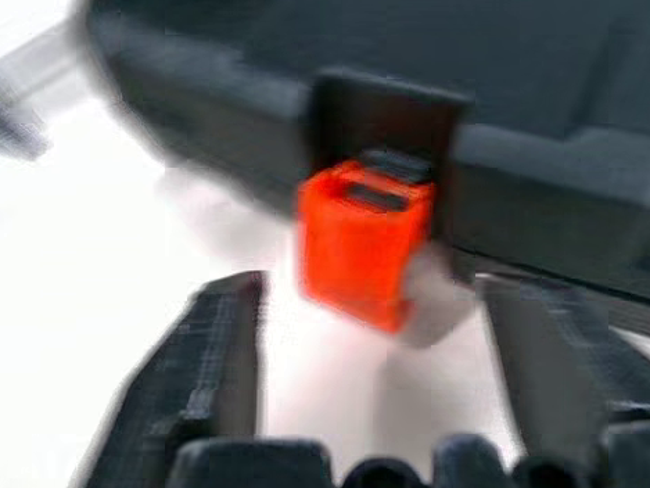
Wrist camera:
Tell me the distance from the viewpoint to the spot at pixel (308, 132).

Roughly 135 millimetres.

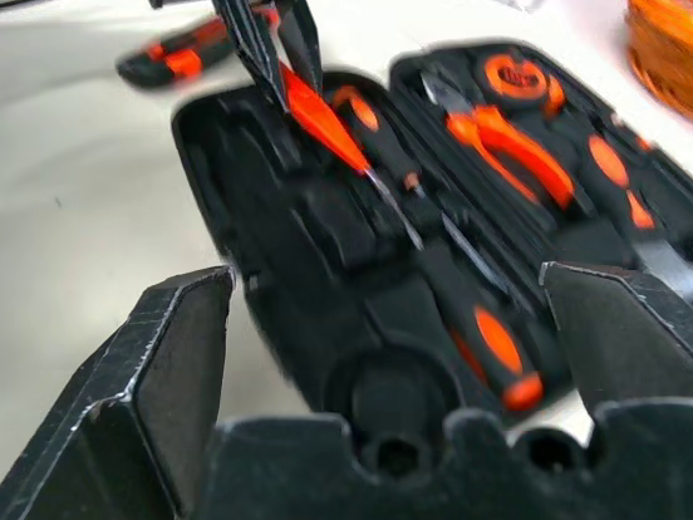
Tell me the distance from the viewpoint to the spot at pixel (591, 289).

Roughly 85 millimetres.

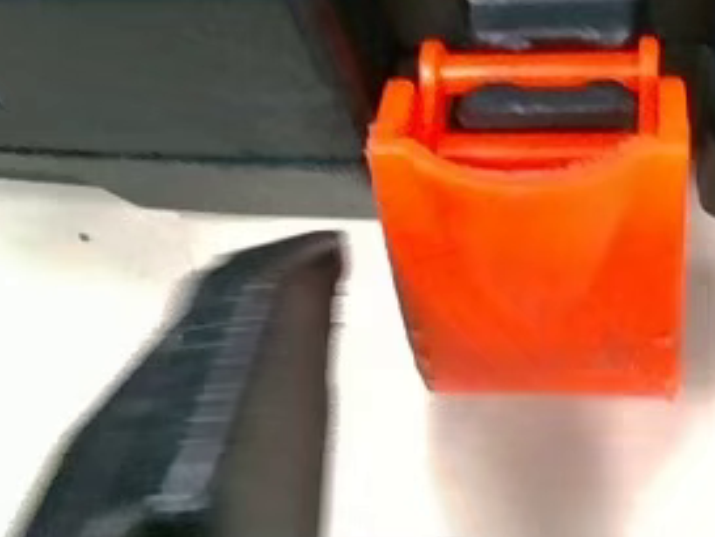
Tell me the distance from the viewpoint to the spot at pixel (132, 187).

Roughly 130 millimetres.

